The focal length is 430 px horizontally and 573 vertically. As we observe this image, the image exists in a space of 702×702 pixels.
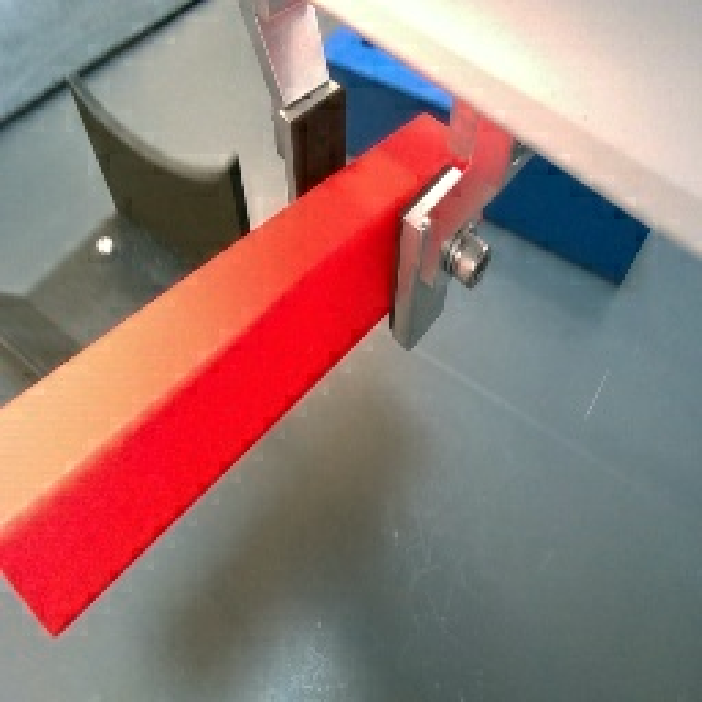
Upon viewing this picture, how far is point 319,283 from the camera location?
0.108 meters

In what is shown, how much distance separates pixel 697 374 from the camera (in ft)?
0.758

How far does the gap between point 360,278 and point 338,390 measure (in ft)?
0.373

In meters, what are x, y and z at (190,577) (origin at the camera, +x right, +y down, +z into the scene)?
(-0.066, 0.073, 0.184)

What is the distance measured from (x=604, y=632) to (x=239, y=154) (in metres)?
0.312

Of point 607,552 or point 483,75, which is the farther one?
point 607,552

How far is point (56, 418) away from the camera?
0.271 ft

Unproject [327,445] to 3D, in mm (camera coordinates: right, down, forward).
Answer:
(-8, 35, 212)

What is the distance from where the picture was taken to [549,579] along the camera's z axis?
0.182m

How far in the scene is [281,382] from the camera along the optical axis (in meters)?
0.109

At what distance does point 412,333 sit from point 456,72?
6.6 cm

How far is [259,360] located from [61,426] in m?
0.041

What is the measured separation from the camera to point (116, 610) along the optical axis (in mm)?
177

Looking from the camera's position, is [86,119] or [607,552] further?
[86,119]

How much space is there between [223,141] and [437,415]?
236 mm

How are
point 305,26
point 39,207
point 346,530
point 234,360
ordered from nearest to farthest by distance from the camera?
point 234,360 → point 305,26 → point 346,530 → point 39,207

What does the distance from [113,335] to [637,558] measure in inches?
8.43

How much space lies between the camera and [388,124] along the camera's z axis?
0.966ft

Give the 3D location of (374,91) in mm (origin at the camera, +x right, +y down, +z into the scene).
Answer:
(21, -131, 286)

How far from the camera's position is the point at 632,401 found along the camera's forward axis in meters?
0.223

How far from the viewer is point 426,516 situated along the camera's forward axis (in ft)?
0.642

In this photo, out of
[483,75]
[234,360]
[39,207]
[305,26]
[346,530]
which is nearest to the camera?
[483,75]
